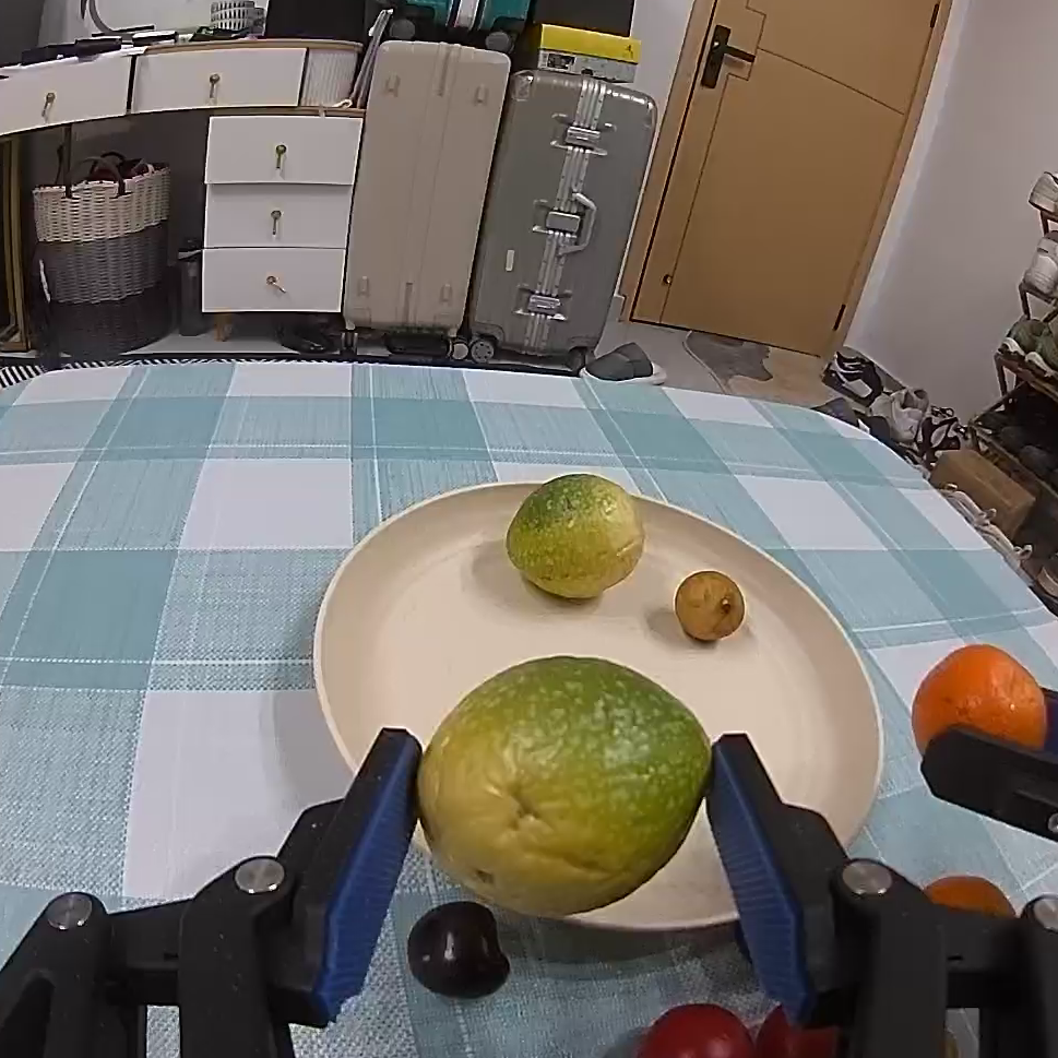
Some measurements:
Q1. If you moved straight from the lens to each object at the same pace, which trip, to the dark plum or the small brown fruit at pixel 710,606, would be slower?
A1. the small brown fruit

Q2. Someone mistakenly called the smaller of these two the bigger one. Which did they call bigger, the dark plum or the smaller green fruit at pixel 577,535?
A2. the dark plum

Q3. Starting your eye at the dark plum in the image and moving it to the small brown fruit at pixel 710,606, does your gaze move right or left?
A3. right

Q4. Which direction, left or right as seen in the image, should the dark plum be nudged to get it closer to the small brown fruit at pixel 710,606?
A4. right

